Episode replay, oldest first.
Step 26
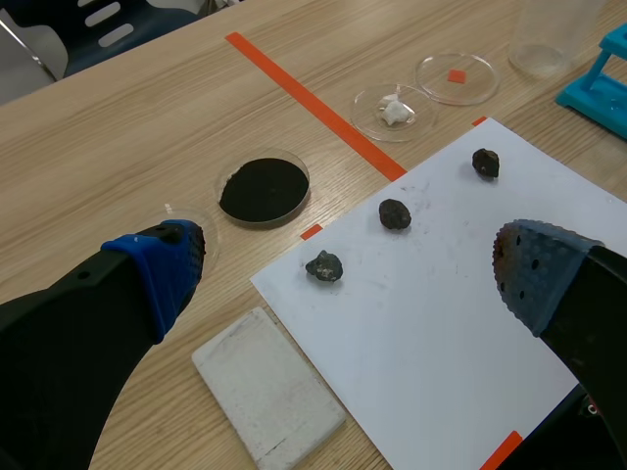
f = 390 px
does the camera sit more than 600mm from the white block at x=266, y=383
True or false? false
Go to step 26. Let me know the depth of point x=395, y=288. 304mm
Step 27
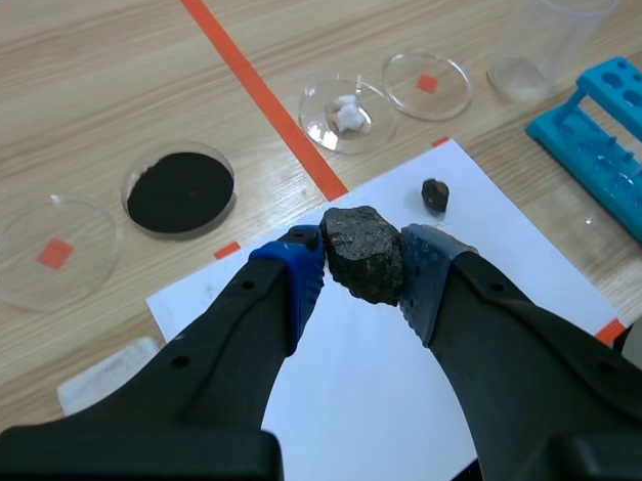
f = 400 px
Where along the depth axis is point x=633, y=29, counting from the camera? 472mm
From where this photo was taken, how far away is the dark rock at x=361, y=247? 146mm
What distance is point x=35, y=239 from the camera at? 303mm
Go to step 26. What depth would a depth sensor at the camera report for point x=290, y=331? 290mm
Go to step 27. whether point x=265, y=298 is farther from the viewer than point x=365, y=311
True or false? false
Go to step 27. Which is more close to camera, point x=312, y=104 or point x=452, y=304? point x=452, y=304
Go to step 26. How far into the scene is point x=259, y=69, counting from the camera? 467mm
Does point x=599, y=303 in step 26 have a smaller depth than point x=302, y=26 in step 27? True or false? true
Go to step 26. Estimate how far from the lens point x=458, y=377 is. 266mm
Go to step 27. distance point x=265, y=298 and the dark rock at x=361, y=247 53mm
